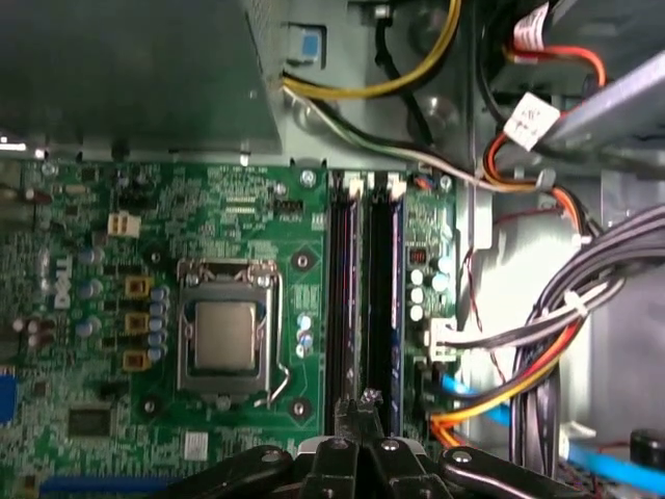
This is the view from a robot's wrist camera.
Q1. Now find how far the ram at (x=382, y=300) is from the point at (x=17, y=206). A rough figure will do. Reply in plain English.
A1. approx 19 cm

Q2. Tell me how far into the scene the green board at (x=208, y=208) sits, measured from the camera. A rough figure will do. Reply in plain English.
A2. That's 21 cm.

Q3. distance from camera to the ram at (x=382, y=300)? A rough figure will do. Reply in plain English.
A3. Roughly 21 cm from the viewpoint.

Q4. please estimate depth for the point at (x=129, y=368)
A rough figure will do. Reply in plain English.
A4. Estimated at 20 cm.

Q5. Please tell me the depth of the processor socket at (x=225, y=338) as seen from the camera. A rough figure will do. Reply in plain English.
A5. Looks like 20 cm.

Q6. For this image, is the camera closer to the point at (x=661, y=173) or not, when compared with the point at (x=17, y=206)? Write 1 for yes and 0 for no.
A6. 1

